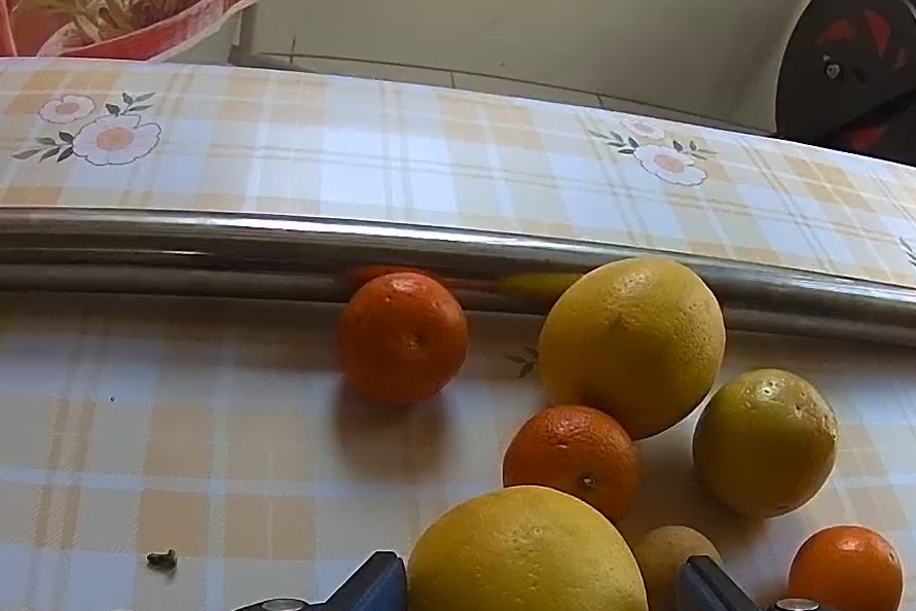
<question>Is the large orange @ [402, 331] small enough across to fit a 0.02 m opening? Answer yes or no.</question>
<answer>No</answer>
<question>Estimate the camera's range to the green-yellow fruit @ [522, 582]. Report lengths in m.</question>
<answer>0.146 m</answer>
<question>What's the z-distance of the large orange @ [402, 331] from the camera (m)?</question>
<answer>0.216 m</answer>
